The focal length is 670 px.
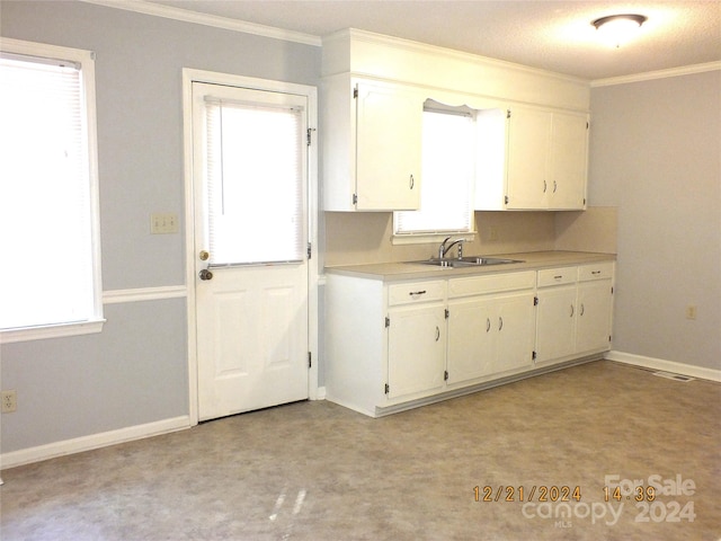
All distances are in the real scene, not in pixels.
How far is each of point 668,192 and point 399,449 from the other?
3100mm

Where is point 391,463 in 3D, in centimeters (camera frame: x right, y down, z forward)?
(15, 96, 333)

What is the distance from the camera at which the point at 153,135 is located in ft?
11.7

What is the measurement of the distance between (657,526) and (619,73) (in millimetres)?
3659

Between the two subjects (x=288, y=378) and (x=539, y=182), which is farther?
(x=539, y=182)

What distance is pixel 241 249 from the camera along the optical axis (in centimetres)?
397

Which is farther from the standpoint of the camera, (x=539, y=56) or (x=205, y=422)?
(x=539, y=56)

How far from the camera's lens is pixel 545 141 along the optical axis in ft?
17.0

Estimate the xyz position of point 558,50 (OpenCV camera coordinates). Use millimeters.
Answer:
(1304, -1453, 4414)

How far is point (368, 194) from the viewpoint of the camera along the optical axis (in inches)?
162

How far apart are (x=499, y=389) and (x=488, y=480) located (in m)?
1.54

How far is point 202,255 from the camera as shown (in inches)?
149

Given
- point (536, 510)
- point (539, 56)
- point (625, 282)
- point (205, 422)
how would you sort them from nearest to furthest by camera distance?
point (536, 510) < point (205, 422) < point (539, 56) < point (625, 282)

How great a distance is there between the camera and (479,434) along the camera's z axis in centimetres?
375

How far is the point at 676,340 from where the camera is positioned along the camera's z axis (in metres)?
5.16

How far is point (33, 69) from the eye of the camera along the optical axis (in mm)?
3174

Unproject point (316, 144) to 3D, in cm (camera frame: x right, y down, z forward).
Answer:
(-28, -79, 420)

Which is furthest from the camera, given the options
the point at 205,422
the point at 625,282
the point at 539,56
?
the point at 625,282

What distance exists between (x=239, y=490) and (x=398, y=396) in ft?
4.33

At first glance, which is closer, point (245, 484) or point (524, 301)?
point (245, 484)

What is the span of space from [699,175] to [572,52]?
4.66 ft

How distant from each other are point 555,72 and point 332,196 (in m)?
2.22

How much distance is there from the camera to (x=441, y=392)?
4309 millimetres
